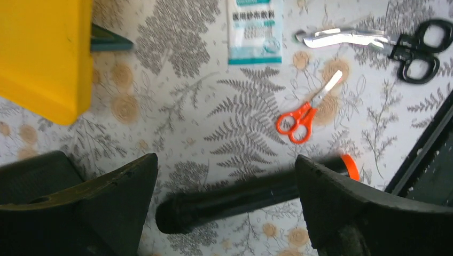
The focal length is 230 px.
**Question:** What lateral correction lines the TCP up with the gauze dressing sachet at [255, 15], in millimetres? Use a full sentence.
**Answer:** The left/right gap between the gripper fingers and the gauze dressing sachet at [255, 15] measures 32 mm to the right.

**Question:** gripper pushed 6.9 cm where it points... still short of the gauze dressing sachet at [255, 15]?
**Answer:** Yes.

